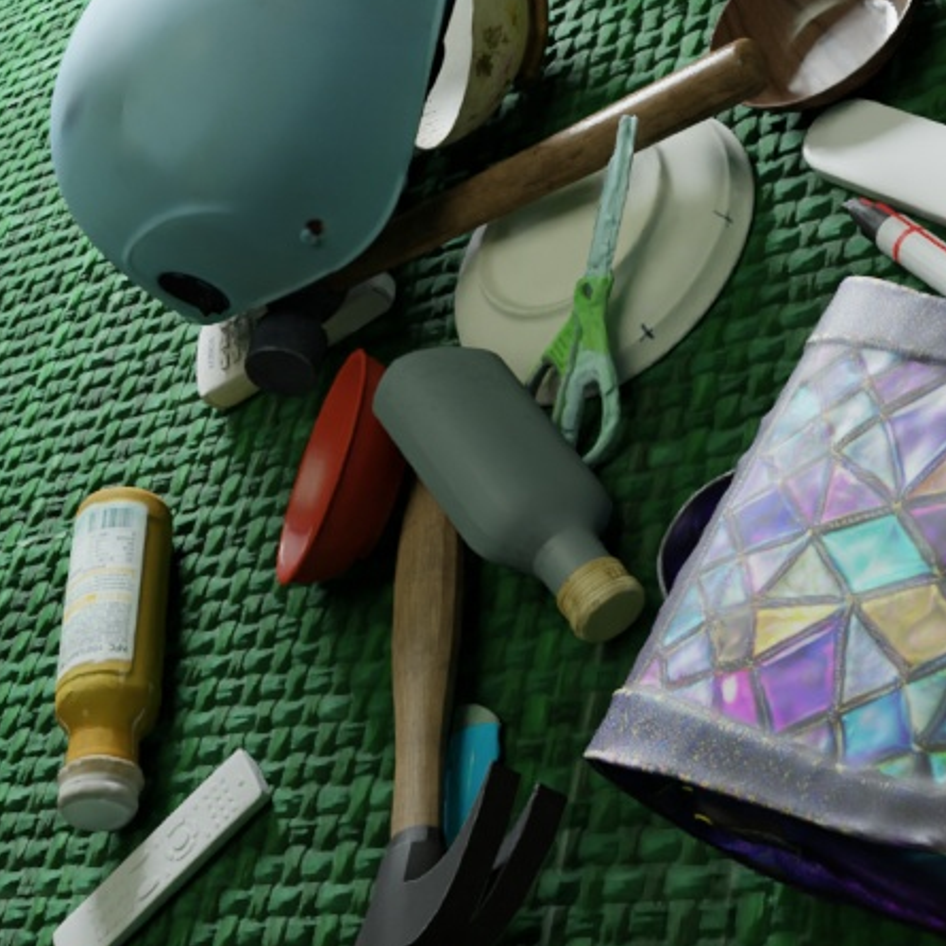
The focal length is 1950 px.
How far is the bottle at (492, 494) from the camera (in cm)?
88.4
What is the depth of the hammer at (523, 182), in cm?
99.8
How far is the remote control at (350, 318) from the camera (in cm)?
111.6
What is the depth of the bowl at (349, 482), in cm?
96.8
